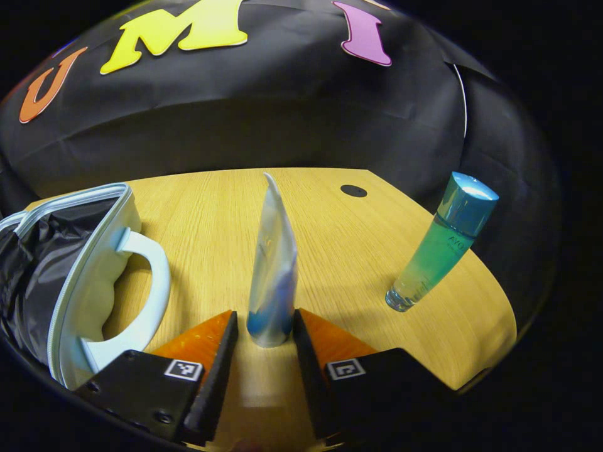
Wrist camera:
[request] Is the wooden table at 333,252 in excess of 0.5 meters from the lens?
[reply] No.
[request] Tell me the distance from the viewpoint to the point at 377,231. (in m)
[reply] Depth: 0.283 meters.
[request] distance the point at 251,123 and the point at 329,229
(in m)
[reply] Just about 0.294 meters.
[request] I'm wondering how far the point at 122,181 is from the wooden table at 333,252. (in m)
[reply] They're about 0.485 meters apart.
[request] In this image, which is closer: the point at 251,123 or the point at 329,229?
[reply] Closer: the point at 329,229
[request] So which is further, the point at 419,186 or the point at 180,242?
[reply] I'd go with the point at 419,186.
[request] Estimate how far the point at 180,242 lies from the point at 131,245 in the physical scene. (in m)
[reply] They're about 0.075 meters apart.
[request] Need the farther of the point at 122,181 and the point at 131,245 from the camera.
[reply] The point at 122,181 sits farther back.
